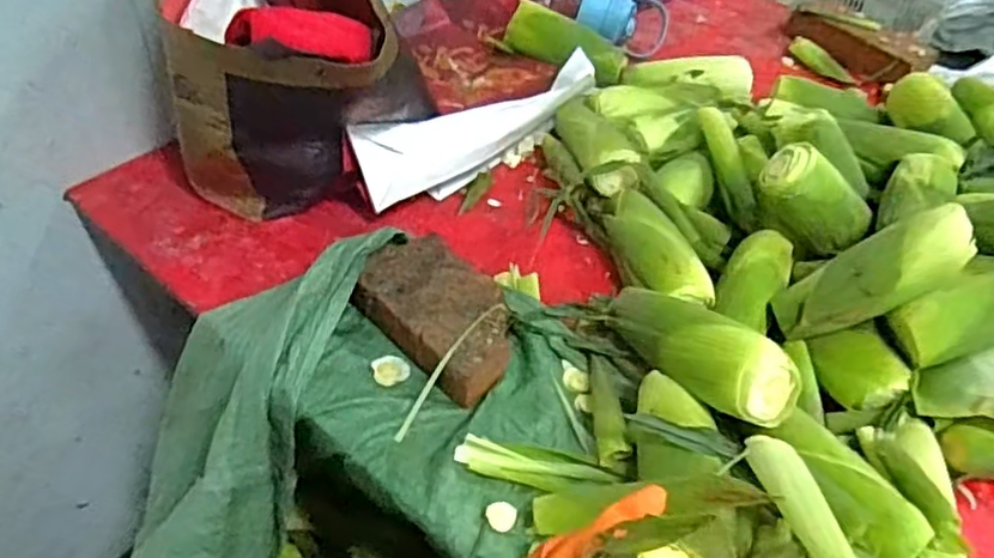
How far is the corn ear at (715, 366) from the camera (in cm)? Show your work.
Edge pixels: (609, 304), (796, 402)
Physical span ≈ 19.4 cm
Span in the image = √((796 − 609)² + (402 − 304)²) = 211 px
Focal length ≈ 760 px
Distance = focal length × physical span / span in the image = 760 × 19.4 / 211 = 69.9 cm
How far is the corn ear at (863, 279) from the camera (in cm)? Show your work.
Edge pixels: (778, 324), (972, 227)
Physical span ≈ 21.1 cm
Span in the image = √((972 − 778)² + (324 − 227)²) = 217 px
Distance = focal length × physical span / span in the image = 760 × 21.1 / 217 = 73.9 cm
